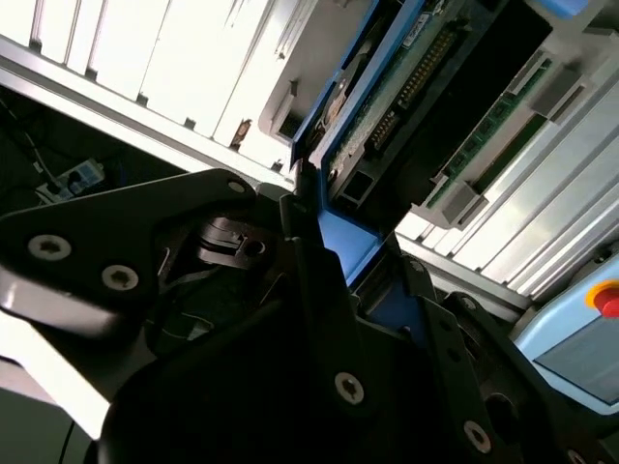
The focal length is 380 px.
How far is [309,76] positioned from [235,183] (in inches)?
8.18

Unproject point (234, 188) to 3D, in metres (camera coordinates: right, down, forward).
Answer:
(-0.021, -0.012, 0.108)

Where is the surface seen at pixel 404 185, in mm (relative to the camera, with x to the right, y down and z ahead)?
(32, -15, 126)

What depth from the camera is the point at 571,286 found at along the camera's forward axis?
1.267 ft

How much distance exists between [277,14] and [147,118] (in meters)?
0.131

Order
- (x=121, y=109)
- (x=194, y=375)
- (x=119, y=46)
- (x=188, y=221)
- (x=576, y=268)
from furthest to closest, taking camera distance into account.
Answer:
(x=576, y=268)
(x=121, y=109)
(x=119, y=46)
(x=188, y=221)
(x=194, y=375)

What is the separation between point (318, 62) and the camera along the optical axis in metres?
0.284

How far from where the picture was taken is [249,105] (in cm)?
30.8

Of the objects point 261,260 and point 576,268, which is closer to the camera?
point 261,260

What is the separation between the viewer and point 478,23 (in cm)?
10.3

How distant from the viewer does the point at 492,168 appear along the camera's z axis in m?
0.329

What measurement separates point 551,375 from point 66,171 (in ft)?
4.431

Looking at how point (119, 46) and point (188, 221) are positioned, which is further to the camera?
point (119, 46)

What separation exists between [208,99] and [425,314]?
26.6 centimetres

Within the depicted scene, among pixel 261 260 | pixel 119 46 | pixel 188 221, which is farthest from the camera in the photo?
pixel 119 46

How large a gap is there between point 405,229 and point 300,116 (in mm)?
153

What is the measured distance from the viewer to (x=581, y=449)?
8.2 centimetres

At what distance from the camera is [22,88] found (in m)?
0.292

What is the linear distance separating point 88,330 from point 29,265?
0.047 ft

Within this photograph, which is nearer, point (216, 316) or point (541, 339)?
point (541, 339)

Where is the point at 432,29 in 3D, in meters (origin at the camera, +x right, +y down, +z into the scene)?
(0.038, -0.061, 0.115)

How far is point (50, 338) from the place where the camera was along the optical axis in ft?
0.209

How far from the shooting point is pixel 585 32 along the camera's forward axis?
0.860ft
